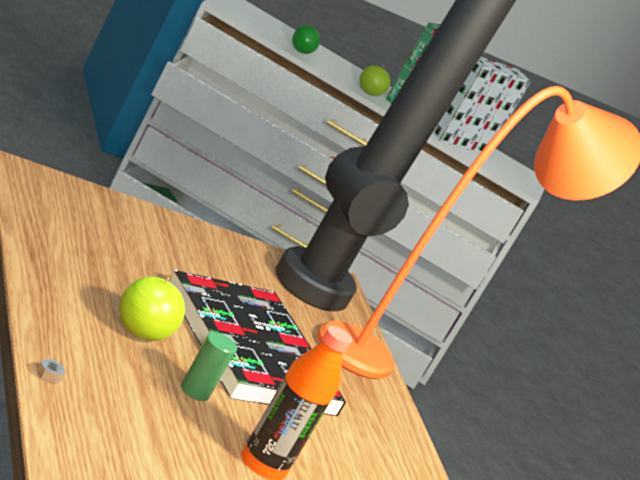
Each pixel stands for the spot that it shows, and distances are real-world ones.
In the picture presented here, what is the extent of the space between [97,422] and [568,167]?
2.422 feet

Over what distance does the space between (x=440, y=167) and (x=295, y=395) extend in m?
2.000

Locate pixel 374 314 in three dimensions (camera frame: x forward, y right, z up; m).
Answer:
(2.171, 0.072, -0.098)

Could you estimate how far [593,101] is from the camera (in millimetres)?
7363

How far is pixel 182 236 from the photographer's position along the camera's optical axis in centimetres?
225.8

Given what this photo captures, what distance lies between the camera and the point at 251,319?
208.6 cm

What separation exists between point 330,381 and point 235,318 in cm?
31.4

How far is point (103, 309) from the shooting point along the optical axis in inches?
77.66

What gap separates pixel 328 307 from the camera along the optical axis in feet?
7.450

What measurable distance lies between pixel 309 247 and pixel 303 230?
64.88 inches

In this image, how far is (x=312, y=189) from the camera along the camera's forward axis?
3752 mm

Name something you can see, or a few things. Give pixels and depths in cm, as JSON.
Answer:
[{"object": "nut", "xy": [51, 371], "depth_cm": 176.9}, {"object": "book", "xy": [251, 331], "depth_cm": 205.7}]

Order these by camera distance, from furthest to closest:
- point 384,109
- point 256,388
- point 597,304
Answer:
point 597,304 > point 384,109 > point 256,388

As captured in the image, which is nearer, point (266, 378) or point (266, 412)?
point (266, 412)

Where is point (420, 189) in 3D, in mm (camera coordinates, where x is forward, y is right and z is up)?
(3759, 230, 116)

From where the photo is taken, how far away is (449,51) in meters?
2.145

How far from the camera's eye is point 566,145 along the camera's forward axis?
212.6cm

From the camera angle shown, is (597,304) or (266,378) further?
(597,304)
